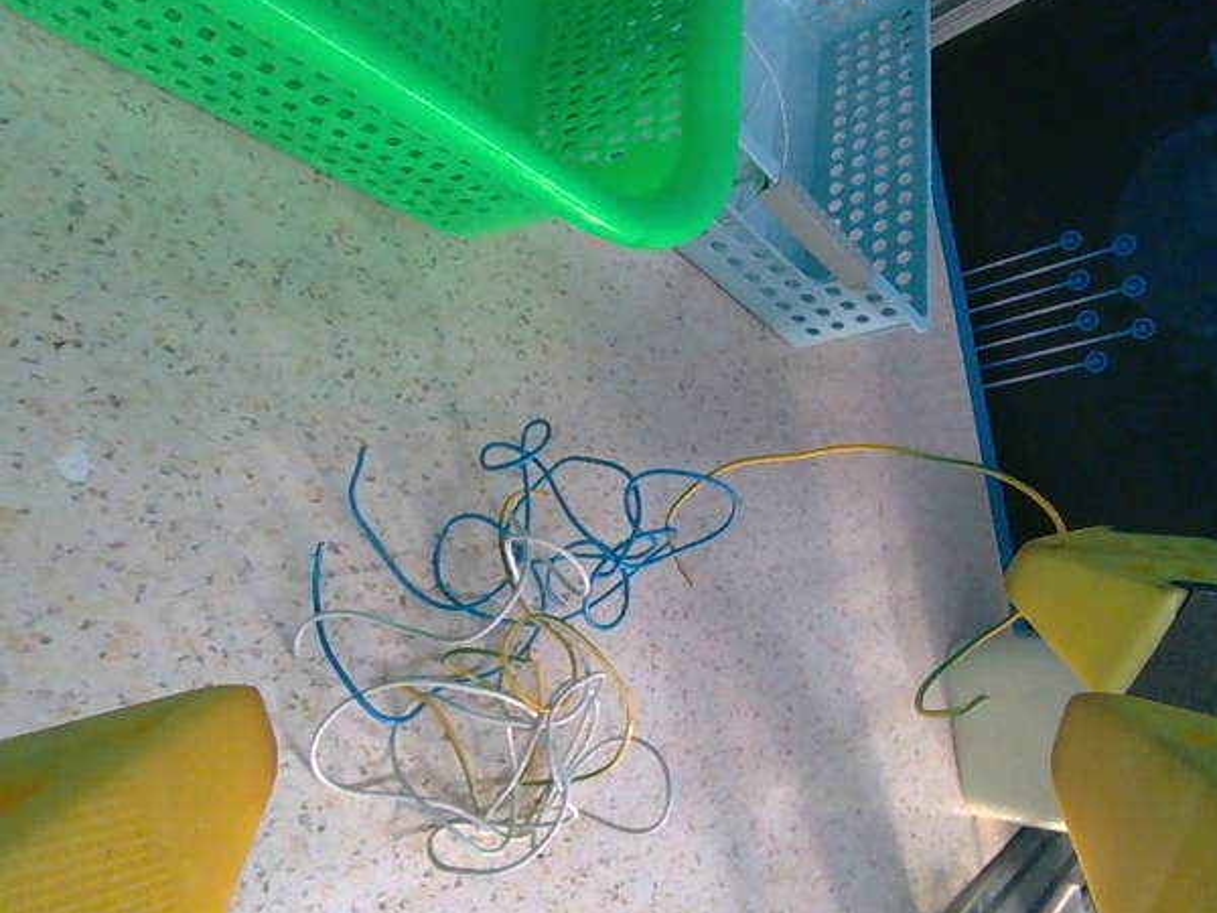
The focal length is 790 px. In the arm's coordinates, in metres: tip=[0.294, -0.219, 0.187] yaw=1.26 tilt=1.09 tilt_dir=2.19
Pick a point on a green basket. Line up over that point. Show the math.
Green basket: pixel (471, 74)
Spot straight below the gripper: (160, 712)
Offset right in the image ≈ 0.065 m
Offset up in the image ≈ 0.246 m
Image right, in the arm's axes = (cos(yaw), sin(yaw)) = (cos(1.26), sin(1.26)) = (0.306, 0.952)
Image up, in the arm's axes = (-sin(yaw), cos(yaw)) = (-0.952, 0.306)
Move = offset right · image right + offset up · image up = 0.065 · (0.306, 0.952) + 0.246 · (-0.952, 0.306) = (-0.214, 0.137) m
New position = tip + move = (0.294, -0.219) + (-0.214, 0.137) = (0.080, -0.082) m
Distance to move = √((-0.214)² + 0.137²) = 0.254 m
Lined up before moving (within 0.02 m)? 0.254 ≥ 0.02, so no
